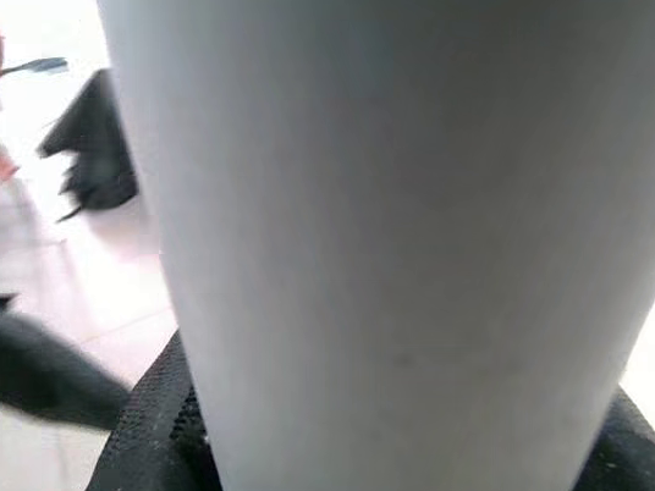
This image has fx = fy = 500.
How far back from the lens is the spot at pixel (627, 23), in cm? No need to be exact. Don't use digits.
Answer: four centimetres
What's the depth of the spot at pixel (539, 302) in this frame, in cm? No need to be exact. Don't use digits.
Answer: five centimetres
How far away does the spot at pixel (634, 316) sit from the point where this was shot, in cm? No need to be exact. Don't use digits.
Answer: six centimetres
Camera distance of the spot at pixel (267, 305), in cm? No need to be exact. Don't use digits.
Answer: five centimetres
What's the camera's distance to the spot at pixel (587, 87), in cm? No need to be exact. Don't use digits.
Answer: four centimetres
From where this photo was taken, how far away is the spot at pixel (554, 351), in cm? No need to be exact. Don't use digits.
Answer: five centimetres
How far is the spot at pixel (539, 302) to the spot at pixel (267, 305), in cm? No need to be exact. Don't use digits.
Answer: three centimetres
